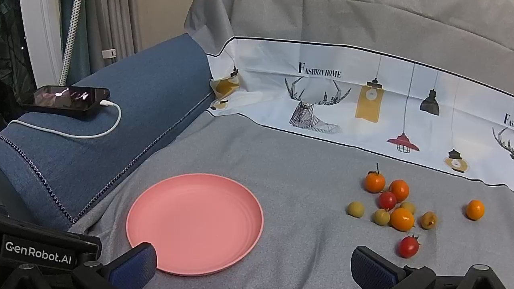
After rotating the image a quarter turn to the left, would the phone sit below or above the small green fruit at (356,209)? below
Suppose an object were set at the exact midpoint of the small green fruit at (356,209) and the phone. Would it show up left of the small green fruit at (356,209) in the image? yes
